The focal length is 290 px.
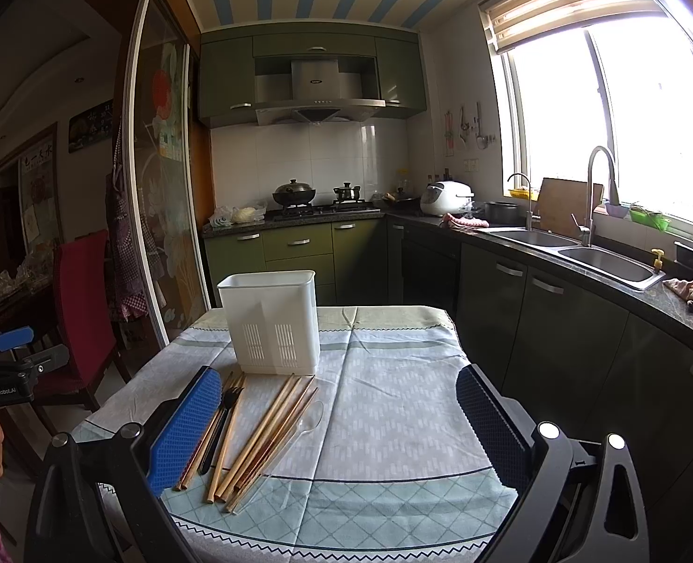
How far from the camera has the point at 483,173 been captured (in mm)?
1661

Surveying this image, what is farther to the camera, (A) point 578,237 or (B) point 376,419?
(A) point 578,237

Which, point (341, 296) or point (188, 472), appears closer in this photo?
point (188, 472)

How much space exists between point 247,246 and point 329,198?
0.897 m

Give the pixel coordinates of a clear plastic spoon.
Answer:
(307, 427)

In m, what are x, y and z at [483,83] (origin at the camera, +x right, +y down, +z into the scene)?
(0.901, -1.294, 1.398)

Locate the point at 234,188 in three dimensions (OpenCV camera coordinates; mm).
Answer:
(-928, -781, 2198)

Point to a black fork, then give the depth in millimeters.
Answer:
(220, 427), 325 millimeters

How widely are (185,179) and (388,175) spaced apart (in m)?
1.700

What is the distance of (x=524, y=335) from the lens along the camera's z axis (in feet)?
2.804

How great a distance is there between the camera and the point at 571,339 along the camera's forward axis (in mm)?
646

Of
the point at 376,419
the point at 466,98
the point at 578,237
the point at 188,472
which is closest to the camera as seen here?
the point at 188,472

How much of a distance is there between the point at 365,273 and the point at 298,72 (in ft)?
5.399

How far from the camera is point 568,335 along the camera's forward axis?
660mm

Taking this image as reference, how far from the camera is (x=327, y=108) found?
1.834 metres

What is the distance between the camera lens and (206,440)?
0.299 m

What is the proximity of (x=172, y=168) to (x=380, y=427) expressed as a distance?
1.583 meters

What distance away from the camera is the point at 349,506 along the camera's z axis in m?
0.222

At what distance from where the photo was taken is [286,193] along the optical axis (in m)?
1.958
